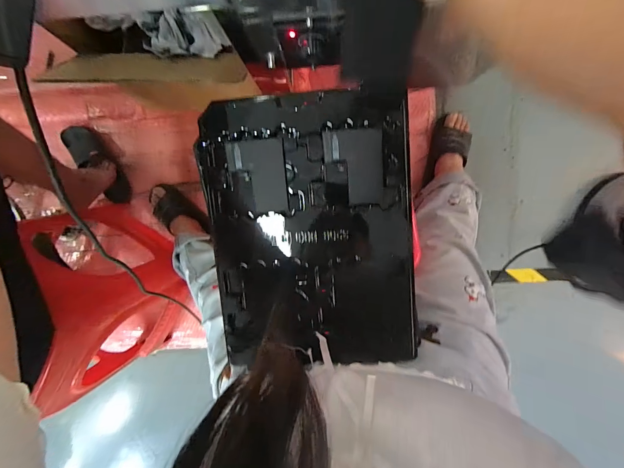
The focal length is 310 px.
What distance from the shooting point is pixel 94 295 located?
0.63m

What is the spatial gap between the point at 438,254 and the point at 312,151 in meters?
0.34

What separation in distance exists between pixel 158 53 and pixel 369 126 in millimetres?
508

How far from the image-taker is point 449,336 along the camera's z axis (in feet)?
1.40

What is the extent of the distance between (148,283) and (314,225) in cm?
61.0

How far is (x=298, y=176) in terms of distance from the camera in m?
0.33

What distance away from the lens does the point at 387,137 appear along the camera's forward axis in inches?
12.45

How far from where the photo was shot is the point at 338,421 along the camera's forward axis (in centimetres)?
18.7

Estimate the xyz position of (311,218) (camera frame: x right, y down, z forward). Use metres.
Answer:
(0.000, -0.017, 0.334)

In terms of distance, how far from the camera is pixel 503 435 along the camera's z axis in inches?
6.71

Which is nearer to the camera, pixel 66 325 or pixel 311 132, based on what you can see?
pixel 311 132

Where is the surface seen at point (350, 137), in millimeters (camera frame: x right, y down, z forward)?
(41, -99, 321)

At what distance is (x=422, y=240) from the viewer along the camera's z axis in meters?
0.56

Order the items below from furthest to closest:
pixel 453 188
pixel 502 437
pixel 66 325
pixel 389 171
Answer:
pixel 453 188, pixel 66 325, pixel 389 171, pixel 502 437

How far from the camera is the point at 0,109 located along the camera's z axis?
36.31 inches

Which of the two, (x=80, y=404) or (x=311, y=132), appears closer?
(x=311, y=132)

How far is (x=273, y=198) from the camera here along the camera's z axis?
334 mm

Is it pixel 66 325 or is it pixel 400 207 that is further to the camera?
pixel 66 325

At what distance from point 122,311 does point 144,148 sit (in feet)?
1.77

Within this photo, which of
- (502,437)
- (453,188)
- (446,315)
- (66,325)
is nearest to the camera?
(502,437)

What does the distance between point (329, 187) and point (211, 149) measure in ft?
0.43

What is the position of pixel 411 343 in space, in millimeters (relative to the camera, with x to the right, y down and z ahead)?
(110, 120, 343)

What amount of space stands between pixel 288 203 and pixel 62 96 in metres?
0.97
